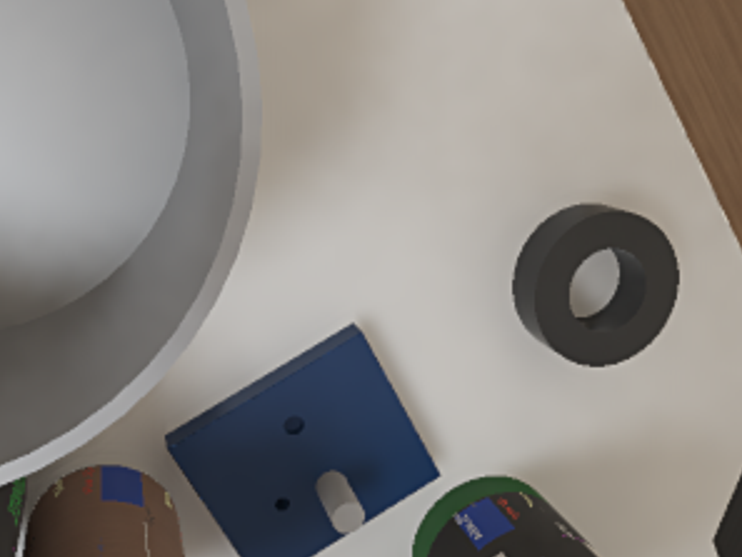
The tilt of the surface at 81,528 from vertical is 0°.
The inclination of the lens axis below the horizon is 69°.
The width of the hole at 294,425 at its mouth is 0.7 cm.
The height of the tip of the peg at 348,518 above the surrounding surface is 2.5 cm.
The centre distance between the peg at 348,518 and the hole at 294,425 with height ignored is 2.9 cm.
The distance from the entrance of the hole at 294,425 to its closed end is 0.4 cm.
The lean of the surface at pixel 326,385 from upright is 90°.
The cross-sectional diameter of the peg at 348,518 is 1.2 cm.
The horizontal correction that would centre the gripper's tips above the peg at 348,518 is 12.2 cm.
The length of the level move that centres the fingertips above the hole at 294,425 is 9.3 cm.
